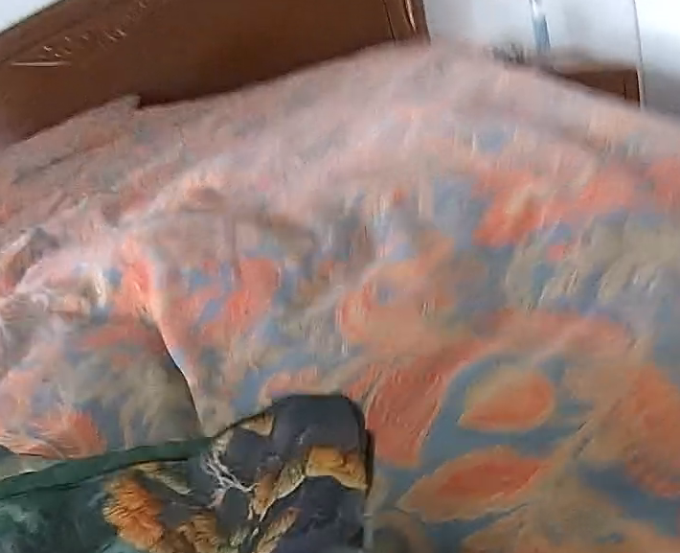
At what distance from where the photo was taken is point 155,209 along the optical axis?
72.2cm

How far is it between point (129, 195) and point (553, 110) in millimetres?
600

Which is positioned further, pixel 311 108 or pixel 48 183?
pixel 48 183

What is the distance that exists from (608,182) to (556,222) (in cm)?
5.8

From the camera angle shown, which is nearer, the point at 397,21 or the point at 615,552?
the point at 615,552

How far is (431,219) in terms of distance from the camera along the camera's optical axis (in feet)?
1.28

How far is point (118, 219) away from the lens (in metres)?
0.76

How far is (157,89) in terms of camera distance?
1.57 metres

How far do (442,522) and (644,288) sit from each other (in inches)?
6.37

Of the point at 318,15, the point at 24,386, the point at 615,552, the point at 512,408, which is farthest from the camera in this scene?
the point at 318,15

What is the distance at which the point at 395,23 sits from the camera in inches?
61.84

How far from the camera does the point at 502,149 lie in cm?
47.0

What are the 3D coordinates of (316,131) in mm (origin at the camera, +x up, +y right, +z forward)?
(201, -34, 798)

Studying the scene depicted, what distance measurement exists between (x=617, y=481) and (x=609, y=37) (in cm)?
190.2

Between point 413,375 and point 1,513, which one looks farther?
point 413,375

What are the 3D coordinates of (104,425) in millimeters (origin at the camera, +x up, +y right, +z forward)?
(-77, -134, 309)

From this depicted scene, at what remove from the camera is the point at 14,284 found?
0.70 m

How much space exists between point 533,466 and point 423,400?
0.06 meters

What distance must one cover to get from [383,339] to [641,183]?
20.5 cm

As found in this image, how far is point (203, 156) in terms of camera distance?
36.32 inches

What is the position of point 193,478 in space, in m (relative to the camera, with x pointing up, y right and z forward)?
(-0.059, -0.045, 0.168)

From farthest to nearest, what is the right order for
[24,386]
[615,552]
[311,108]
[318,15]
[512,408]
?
1. [318,15]
2. [311,108]
3. [24,386]
4. [512,408]
5. [615,552]

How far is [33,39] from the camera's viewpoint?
1.50m
